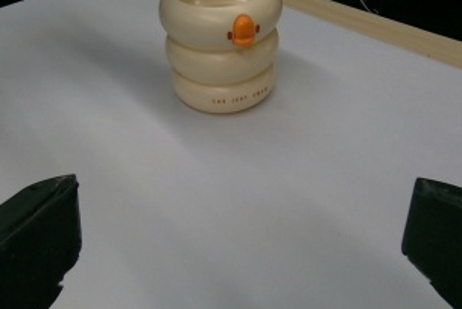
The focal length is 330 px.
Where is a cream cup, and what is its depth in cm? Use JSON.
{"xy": [221, 41], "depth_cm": 25.0}
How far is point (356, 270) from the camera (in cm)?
20.3
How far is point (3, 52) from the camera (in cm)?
43.3
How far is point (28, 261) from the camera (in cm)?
6.5
